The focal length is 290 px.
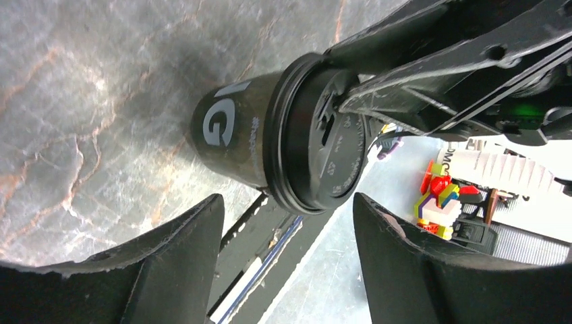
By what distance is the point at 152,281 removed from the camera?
72 millimetres

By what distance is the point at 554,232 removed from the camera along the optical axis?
114.13 inches

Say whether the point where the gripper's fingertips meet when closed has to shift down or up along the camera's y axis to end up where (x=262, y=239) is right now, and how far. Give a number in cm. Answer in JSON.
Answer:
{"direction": "down", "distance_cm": 5.9}

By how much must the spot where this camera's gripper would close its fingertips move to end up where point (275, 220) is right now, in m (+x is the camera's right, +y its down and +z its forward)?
(-0.014, 0.041, 0.154)

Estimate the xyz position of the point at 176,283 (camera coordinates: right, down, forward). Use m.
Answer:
(-0.034, 0.036, 0.087)

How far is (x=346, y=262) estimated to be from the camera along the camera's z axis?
0.458m

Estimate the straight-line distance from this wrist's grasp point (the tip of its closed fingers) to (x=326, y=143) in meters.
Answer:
0.036

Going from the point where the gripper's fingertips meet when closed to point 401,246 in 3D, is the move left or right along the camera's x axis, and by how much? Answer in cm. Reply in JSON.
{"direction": "right", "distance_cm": 3.4}

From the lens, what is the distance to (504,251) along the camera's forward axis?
304.0 centimetres

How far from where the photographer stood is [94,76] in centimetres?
15.7

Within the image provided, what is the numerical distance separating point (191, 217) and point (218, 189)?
13.3cm

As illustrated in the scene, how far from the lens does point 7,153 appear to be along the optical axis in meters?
0.138

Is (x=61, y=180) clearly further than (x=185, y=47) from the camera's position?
No

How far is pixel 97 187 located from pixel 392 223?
0.164 meters

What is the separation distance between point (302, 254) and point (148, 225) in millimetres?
202

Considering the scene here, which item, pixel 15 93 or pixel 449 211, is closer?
pixel 15 93

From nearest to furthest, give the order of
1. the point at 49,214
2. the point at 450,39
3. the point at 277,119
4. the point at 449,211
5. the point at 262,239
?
1. the point at 277,119
2. the point at 49,214
3. the point at 450,39
4. the point at 262,239
5. the point at 449,211

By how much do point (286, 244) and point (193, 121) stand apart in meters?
0.180

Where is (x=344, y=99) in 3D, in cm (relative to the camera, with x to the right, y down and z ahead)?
(2.8, -3.4, 15.4)

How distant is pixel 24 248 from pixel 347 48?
0.666ft

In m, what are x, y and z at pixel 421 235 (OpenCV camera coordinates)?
(0.040, 0.022, 0.089)

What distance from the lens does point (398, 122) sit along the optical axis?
0.183 meters

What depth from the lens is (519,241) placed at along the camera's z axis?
301.4 centimetres

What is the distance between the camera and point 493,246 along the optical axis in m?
2.831

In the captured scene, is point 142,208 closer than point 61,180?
No

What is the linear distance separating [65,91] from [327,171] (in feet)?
0.467

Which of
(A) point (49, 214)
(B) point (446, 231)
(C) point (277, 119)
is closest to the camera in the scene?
(C) point (277, 119)
